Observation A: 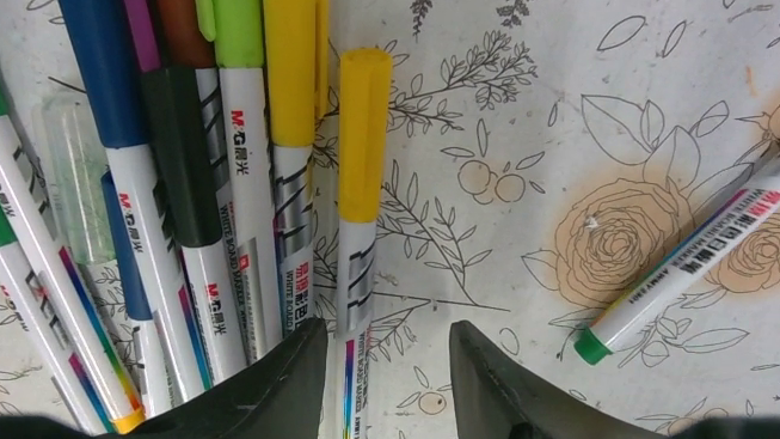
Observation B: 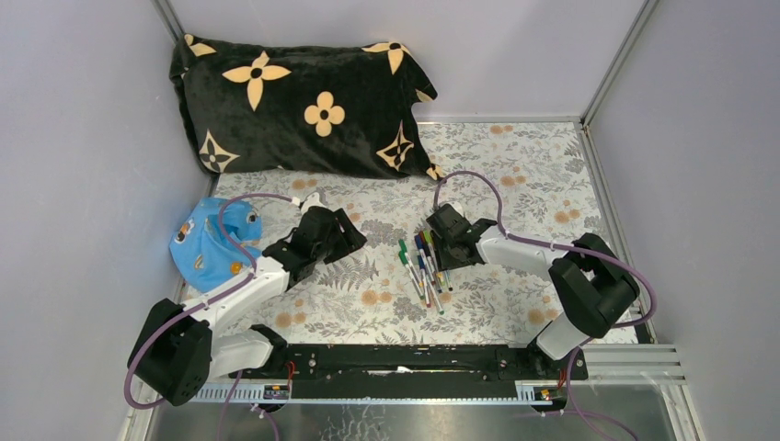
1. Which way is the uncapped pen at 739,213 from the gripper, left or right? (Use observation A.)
Right.
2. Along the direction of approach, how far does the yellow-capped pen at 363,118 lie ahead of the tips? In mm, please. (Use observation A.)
24 mm.
